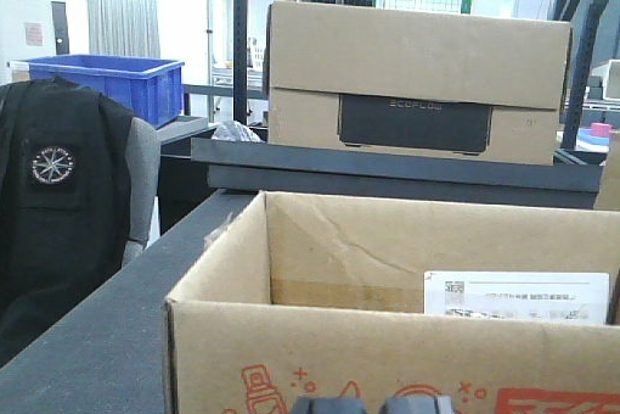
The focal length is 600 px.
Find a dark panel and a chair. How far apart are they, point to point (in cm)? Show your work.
Dark panel: pixel (415, 124), depth ≈ 97.2 cm
Chair: pixel (52, 195), depth ≈ 104.6 cm
Gap in the image plane ≈ 63.2 cm
Depth gap = 104.6 - 97.2 = 7.4 cm
Total distance = √(gap in the image plane² + depth gap²) = √(63.2² + 7.4²) = 63.6 cm
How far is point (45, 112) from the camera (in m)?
1.038
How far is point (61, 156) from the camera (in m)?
1.044
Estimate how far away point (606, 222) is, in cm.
34.3
